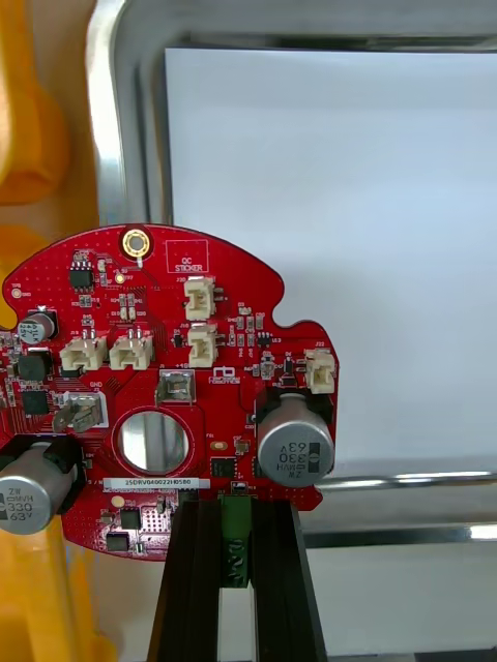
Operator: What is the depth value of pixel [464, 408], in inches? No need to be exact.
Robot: 9in.
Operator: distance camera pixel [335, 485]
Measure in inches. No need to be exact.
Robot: 9in.
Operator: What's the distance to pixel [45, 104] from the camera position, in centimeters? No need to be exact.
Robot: 16cm.
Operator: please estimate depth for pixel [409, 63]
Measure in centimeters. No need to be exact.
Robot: 17cm.
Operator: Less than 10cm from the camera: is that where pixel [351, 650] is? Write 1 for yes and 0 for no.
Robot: 0
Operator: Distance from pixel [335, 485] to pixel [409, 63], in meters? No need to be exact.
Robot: 0.21m.
